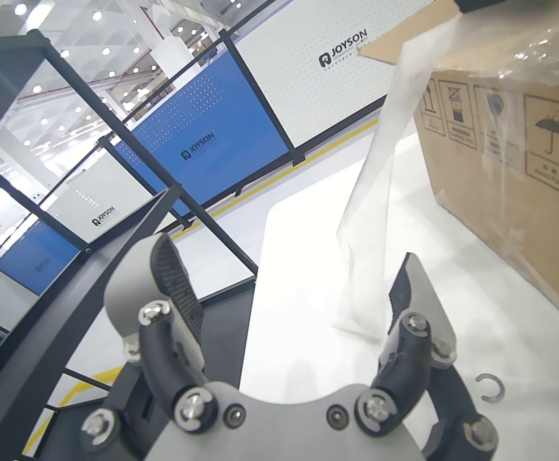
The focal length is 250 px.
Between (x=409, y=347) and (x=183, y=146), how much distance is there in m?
2.597

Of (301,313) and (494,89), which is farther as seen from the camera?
(301,313)

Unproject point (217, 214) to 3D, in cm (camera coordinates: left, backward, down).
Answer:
(64.9, -259.7, -16.6)

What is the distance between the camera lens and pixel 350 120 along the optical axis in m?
2.207

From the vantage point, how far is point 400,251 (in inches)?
10.83

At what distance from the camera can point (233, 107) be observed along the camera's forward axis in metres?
2.168

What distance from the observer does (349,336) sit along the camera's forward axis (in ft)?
0.767

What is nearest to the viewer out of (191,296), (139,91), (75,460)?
(191,296)

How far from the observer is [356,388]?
61 millimetres

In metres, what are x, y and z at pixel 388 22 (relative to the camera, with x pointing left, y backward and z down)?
(-0.805, -1.790, -1.553)

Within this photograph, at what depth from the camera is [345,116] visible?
7.199 feet

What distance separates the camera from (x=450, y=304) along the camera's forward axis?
0.204 m

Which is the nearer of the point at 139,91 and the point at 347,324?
the point at 347,324

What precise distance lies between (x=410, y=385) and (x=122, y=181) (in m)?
2.960

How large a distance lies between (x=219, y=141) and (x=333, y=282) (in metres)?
2.305

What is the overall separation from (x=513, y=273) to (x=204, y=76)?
238.6cm

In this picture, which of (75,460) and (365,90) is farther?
(365,90)

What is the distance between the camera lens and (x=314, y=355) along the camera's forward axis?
0.239m

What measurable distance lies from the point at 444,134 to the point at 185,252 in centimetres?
232.2

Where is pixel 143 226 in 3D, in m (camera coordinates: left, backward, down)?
(0.235, -0.425, -0.007)

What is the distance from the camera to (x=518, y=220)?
0.159 m

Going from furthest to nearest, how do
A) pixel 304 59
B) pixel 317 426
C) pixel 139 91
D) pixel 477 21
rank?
1. pixel 139 91
2. pixel 304 59
3. pixel 477 21
4. pixel 317 426

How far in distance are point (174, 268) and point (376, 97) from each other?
2453mm
